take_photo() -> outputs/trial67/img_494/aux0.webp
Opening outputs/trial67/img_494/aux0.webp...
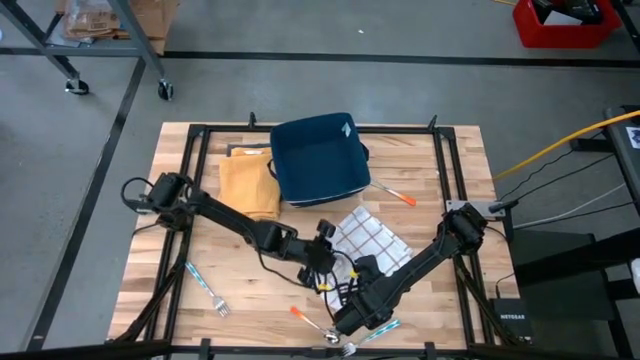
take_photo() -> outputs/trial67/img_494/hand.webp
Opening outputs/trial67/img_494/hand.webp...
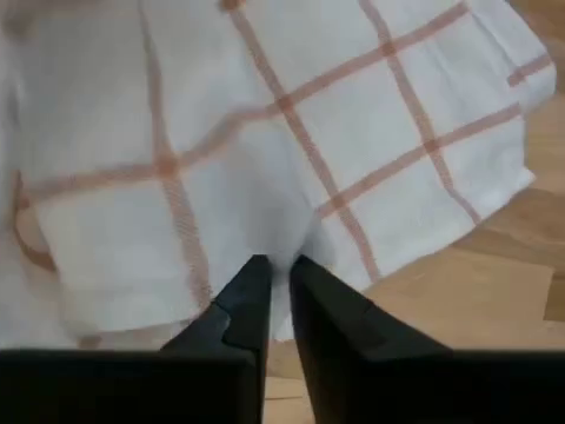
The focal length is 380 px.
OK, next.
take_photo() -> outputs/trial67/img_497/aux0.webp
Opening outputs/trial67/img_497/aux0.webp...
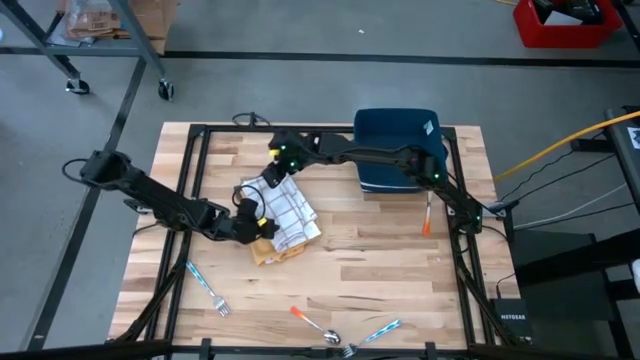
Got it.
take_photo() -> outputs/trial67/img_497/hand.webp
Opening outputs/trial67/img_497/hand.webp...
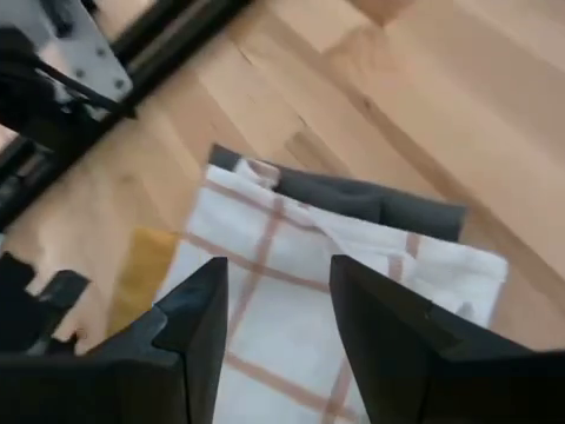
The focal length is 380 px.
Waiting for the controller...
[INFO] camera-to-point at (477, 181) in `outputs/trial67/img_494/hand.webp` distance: 21.6 centimeters.
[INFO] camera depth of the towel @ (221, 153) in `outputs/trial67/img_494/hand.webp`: 16.9 centimeters.
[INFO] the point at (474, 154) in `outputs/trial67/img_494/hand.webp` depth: 21.2 centimeters.
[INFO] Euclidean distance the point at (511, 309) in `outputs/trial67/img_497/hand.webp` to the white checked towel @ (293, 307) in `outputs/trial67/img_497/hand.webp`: 11.6 centimeters.
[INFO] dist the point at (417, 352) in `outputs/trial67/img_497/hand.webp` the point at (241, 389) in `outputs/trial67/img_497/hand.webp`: 15.7 centimeters.
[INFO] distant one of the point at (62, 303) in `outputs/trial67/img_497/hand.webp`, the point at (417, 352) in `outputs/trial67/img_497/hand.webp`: The point at (62, 303) in `outputs/trial67/img_497/hand.webp`.
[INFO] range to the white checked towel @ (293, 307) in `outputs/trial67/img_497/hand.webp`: 21.0 centimeters.
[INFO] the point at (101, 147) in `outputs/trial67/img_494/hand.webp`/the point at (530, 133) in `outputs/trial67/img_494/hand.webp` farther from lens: The point at (530, 133) in `outputs/trial67/img_494/hand.webp`.
